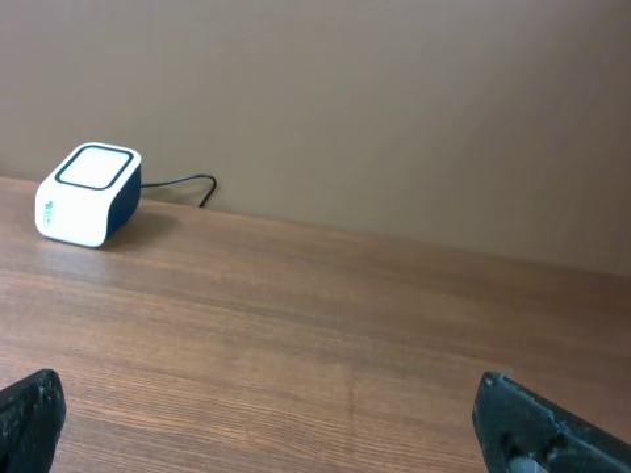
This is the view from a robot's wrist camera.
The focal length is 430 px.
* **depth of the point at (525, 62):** 56.2 cm.
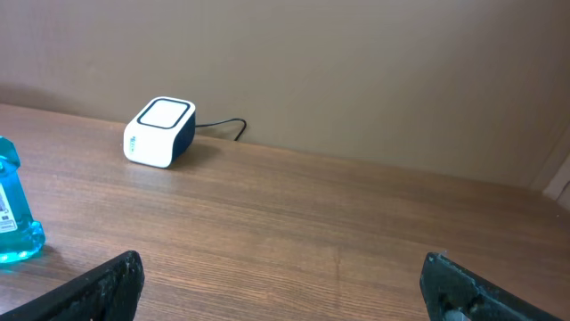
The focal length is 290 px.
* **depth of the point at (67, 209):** 36.6 cm.
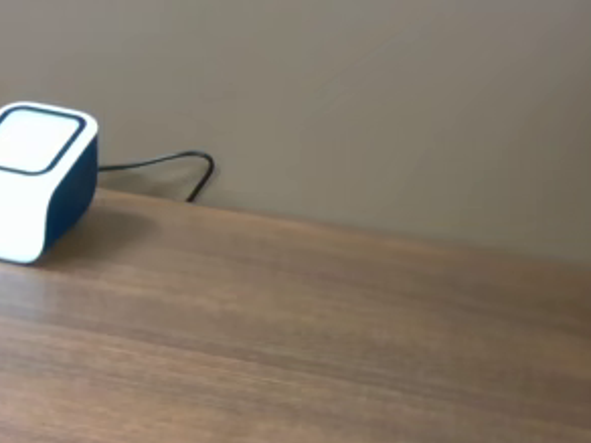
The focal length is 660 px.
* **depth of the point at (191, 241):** 56.2 cm.
